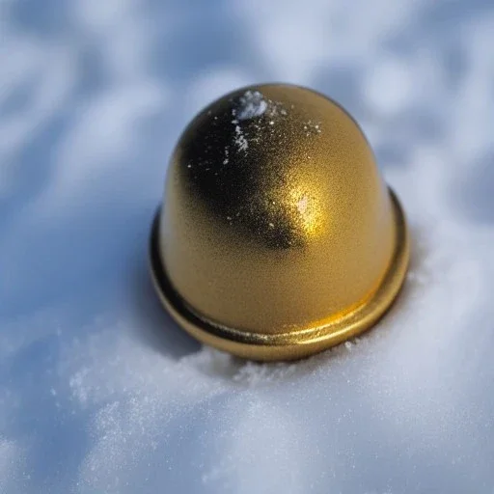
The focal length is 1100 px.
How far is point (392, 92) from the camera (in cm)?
22.5
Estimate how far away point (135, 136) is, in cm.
22.1
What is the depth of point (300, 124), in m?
0.167
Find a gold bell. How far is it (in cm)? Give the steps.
Position in the image: (276, 227)
Edge pixels: (264, 86), (288, 358)
Span in the image = √((288 - 264)² + (358 - 86)²) = 273 px
Actual span ≈ 4.2 cm
Depth = focal length × actual span / span in the image = 1100 × 4.2 / 273 = 16.9 cm
